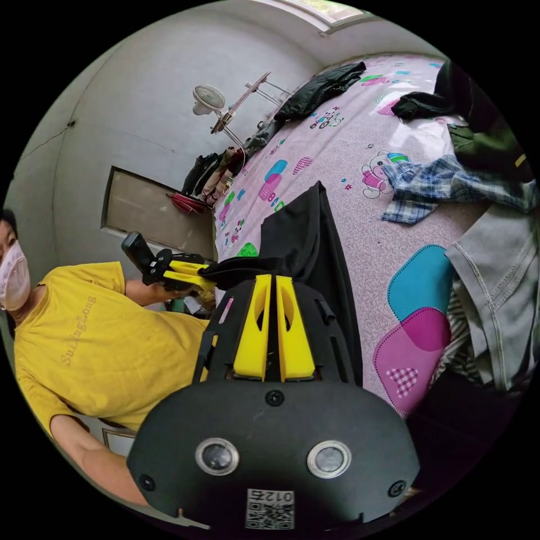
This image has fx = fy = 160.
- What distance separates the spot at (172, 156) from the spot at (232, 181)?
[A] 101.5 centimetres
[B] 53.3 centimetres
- A
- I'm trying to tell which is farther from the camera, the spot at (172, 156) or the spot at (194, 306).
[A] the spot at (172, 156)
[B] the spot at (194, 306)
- B
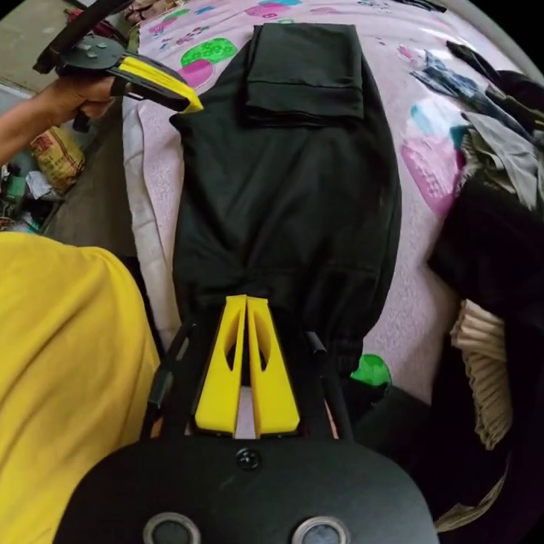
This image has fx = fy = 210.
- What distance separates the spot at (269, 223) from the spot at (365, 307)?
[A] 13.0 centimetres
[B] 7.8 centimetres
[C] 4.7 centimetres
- A
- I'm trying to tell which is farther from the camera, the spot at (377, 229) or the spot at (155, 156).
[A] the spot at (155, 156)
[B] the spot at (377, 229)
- A
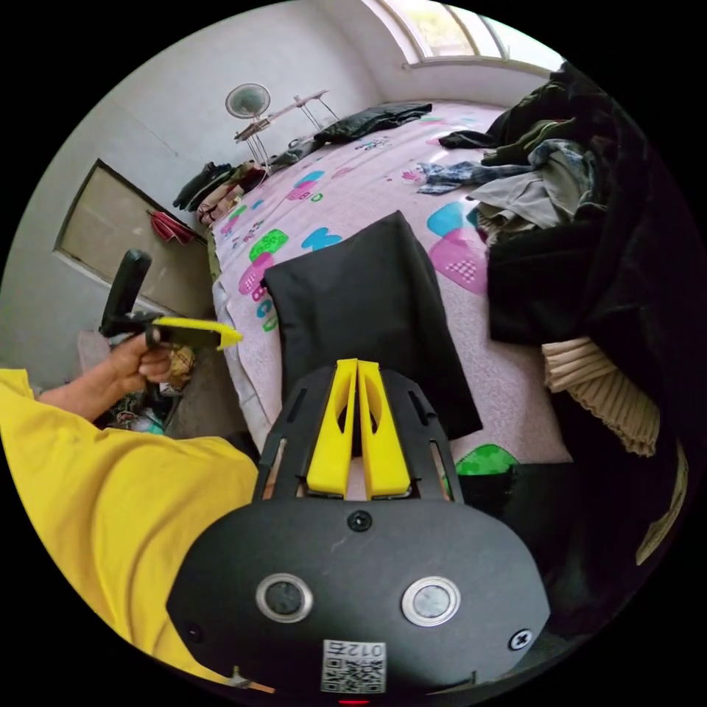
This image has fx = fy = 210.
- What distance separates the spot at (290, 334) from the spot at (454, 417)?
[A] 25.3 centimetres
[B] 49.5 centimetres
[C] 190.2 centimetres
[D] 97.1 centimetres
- A
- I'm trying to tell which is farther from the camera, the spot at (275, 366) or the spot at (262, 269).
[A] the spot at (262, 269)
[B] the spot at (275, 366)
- A
